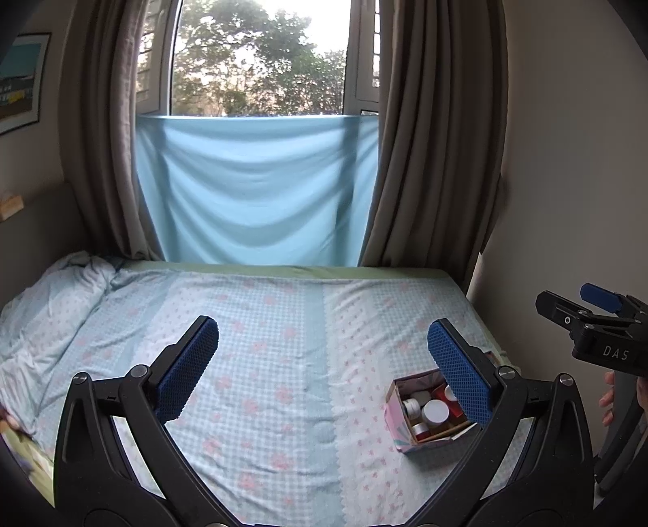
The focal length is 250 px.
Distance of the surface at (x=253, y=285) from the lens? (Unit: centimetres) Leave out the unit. 91.7
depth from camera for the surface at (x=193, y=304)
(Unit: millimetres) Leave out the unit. 790
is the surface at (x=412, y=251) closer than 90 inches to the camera Yes.
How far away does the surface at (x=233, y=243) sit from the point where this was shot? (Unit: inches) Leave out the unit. 48.5
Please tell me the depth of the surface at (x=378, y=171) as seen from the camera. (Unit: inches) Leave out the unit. 36.5
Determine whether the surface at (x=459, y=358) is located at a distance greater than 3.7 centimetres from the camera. Yes.
